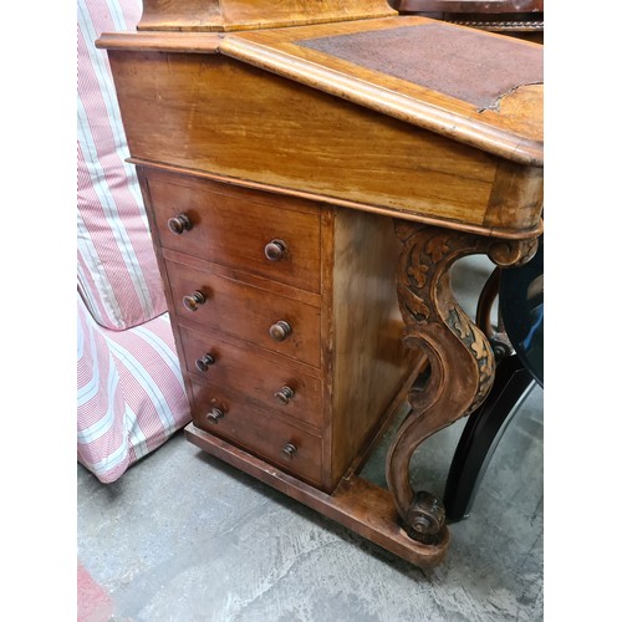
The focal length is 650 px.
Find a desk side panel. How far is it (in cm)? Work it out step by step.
Pixel: (295, 139)
Opposite edges: (116, 83), (534, 218)
Size in the image = sqrt((534 - 116)^2 + (218 - 83)^2) = 439 px
Physical size ≈ 49.0 cm
Distance = focal length * physical size / size in the image = 650 * 49.0 / 439 = 72.6 cm
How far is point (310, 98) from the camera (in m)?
0.690
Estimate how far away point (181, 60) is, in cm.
75.0
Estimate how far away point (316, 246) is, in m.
0.799
